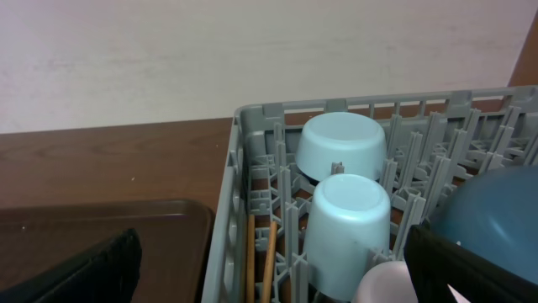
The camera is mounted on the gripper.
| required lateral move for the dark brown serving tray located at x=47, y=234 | left |
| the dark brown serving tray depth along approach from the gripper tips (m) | 0.19 |
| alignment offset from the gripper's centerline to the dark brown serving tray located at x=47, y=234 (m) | left by 0.27, down by 0.16 |
